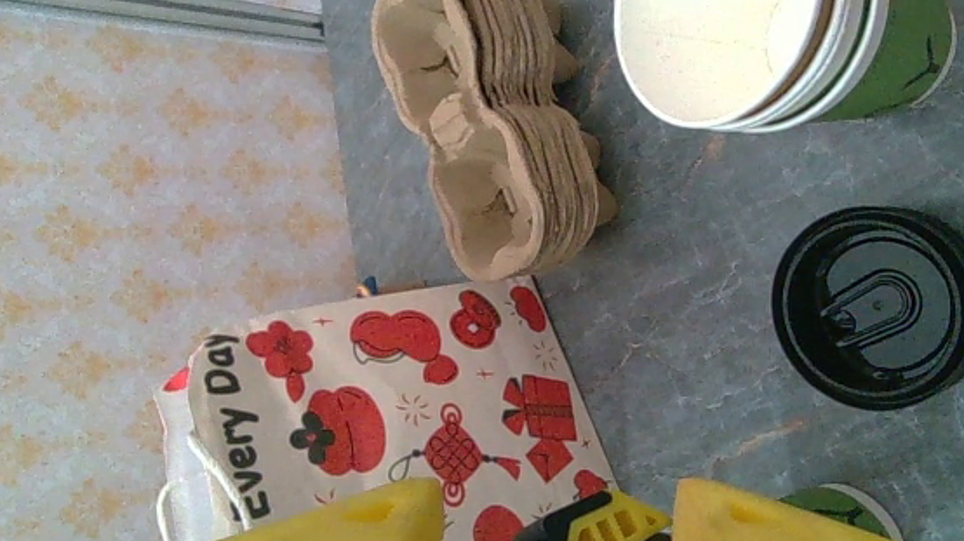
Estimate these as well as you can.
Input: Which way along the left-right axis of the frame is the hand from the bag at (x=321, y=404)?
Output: right
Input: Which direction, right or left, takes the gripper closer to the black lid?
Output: right
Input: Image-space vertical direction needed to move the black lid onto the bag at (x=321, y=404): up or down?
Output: down
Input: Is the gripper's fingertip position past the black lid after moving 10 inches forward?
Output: yes
